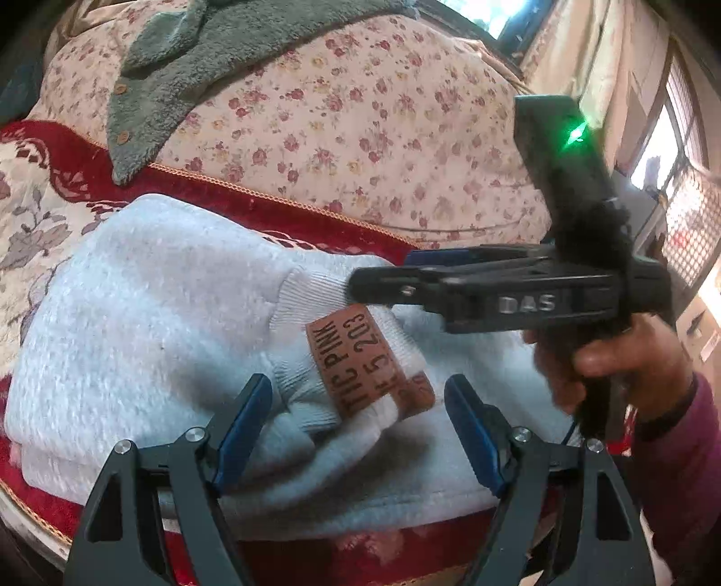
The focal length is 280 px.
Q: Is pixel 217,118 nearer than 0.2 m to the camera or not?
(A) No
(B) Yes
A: (A)
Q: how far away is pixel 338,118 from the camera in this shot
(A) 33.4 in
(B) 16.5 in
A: (B)
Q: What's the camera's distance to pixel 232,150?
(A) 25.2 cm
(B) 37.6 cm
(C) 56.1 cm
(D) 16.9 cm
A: (B)
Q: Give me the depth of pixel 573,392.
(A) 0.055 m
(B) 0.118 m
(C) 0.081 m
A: (B)
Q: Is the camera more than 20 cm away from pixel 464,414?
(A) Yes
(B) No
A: (B)
